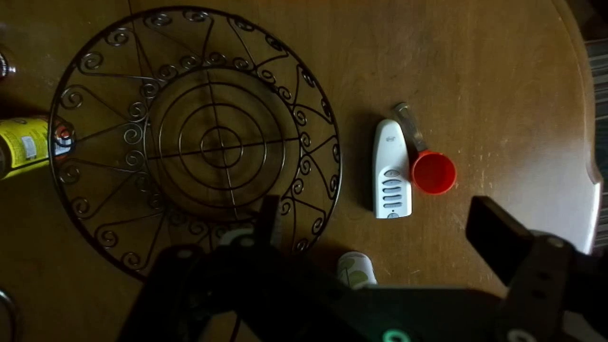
In terms of width, is the white remote larger than 90 millimeters? -> No
Would the orange measuring cup need to be nudged right or left to be horizontally centred in the image? -> Left
